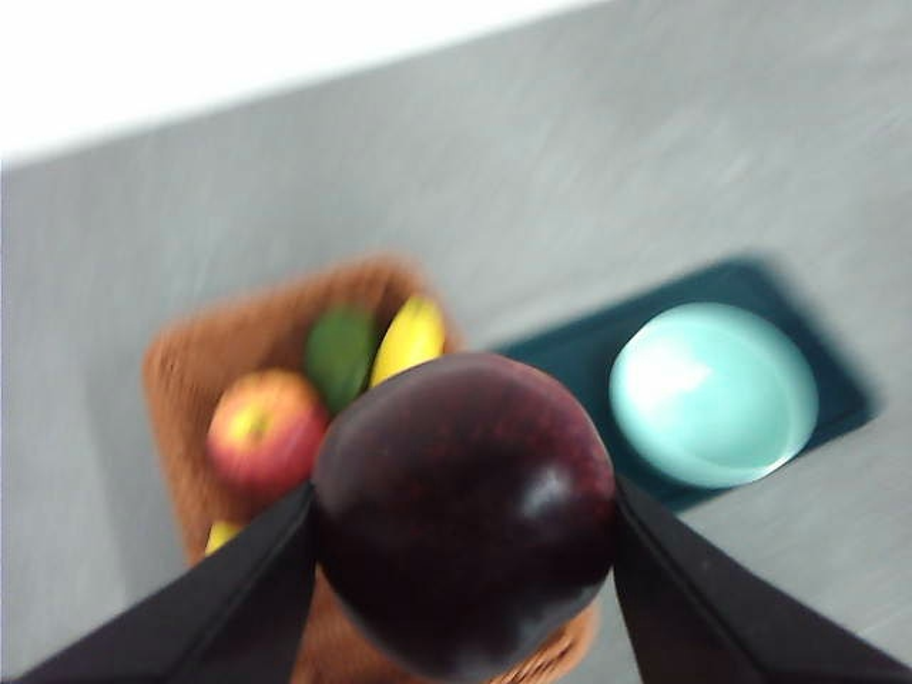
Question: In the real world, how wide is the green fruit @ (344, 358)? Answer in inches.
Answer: Best guess: 1.7 in.

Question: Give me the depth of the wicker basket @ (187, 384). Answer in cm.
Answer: Around 43.0 cm.

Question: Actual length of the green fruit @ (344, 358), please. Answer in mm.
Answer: That's around 72 mm.

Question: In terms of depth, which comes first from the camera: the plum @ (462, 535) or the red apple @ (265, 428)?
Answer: The plum is nearer the lens.

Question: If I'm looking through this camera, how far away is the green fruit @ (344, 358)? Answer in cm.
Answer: 42.4 cm, roughly.

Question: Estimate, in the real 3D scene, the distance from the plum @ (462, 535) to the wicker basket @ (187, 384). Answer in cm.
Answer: Straight line: 38.5 cm.

